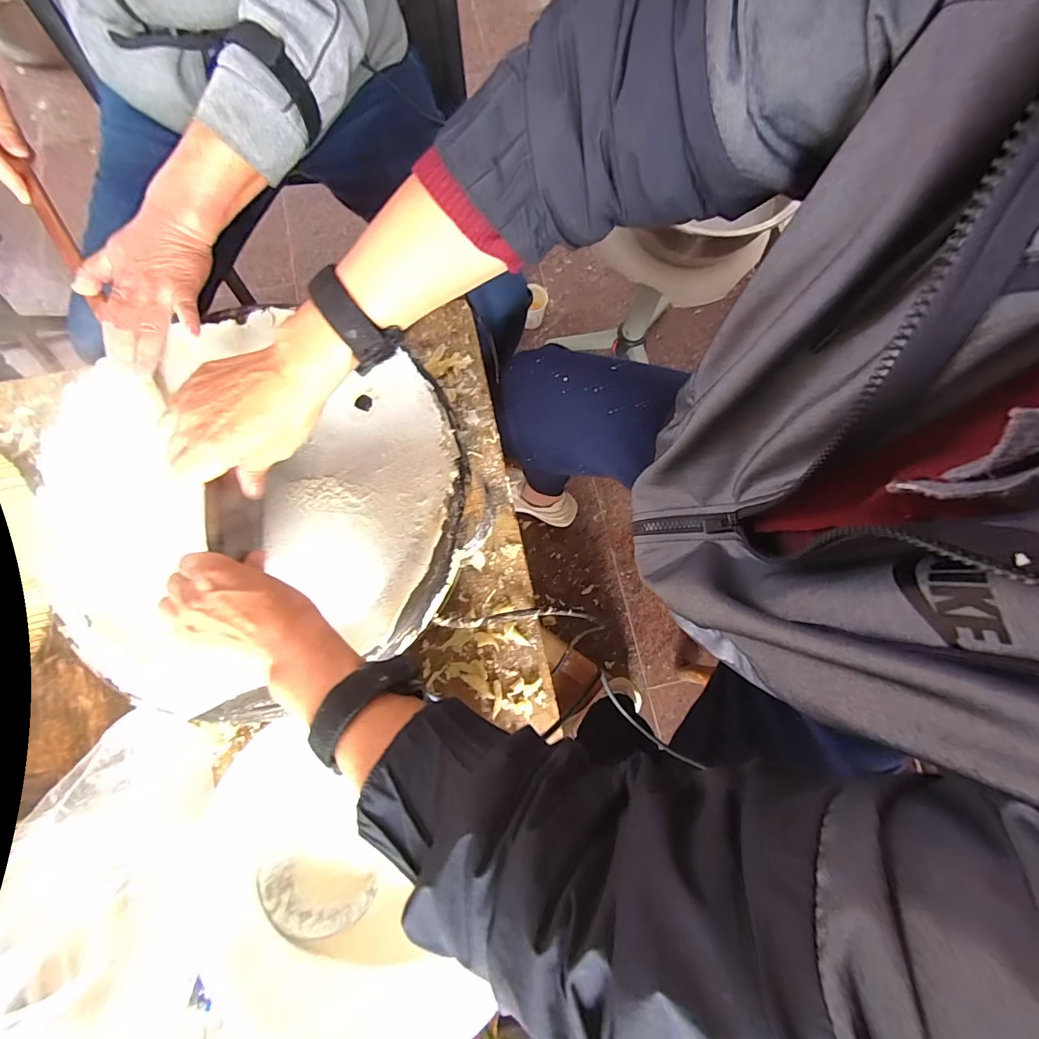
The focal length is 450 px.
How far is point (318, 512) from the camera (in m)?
0.381
